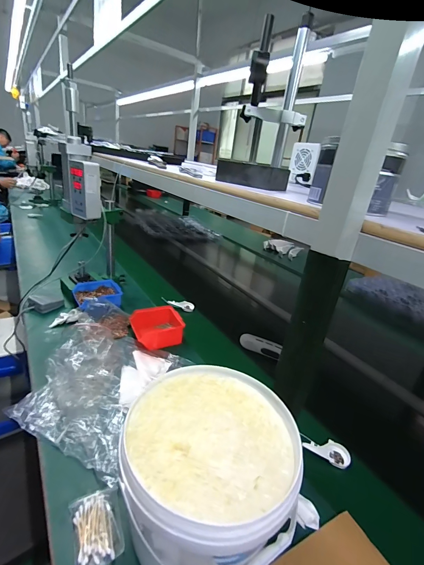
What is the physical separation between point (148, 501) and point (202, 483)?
0.206 ft

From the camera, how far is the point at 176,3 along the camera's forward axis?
1976mm

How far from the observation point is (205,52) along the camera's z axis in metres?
2.247

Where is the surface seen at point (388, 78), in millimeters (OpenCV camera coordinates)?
(180, -209, 294)

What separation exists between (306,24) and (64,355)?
0.865 meters

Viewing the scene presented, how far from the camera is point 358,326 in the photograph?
144.0cm

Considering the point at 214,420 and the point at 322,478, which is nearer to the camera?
the point at 214,420

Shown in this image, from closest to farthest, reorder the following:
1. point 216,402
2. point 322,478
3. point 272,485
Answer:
point 272,485 < point 216,402 < point 322,478

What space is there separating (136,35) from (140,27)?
0.063m

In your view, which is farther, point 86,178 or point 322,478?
point 86,178

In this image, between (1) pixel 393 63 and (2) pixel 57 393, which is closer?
(1) pixel 393 63

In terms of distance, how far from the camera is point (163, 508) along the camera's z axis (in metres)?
0.294

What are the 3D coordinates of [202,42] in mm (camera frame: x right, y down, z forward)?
(-73, -1850, 2213)

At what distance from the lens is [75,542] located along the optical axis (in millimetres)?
392

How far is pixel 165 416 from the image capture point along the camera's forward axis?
410mm

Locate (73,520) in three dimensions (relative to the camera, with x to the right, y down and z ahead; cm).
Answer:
(-20.1, 34.5, 41.6)

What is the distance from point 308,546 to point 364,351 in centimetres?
117.4

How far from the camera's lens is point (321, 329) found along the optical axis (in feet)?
1.410

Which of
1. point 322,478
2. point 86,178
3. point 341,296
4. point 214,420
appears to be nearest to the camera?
point 214,420

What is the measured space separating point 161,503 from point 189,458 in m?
0.062

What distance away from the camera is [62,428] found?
1.806 ft

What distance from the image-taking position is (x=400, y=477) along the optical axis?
1.010 metres

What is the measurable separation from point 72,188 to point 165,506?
83.3 cm
